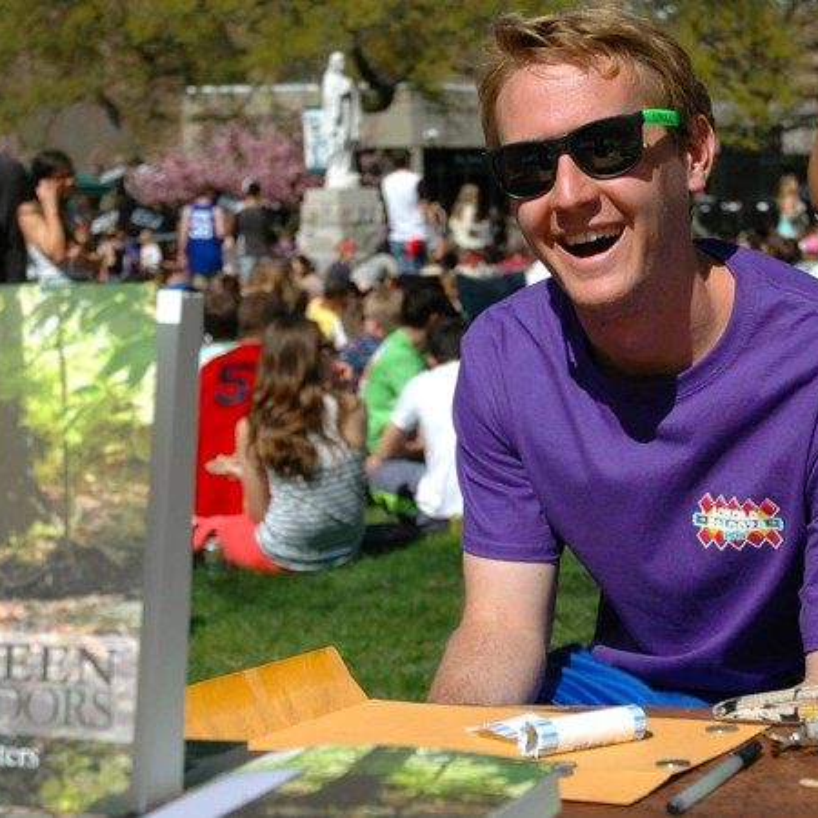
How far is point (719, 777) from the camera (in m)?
1.325
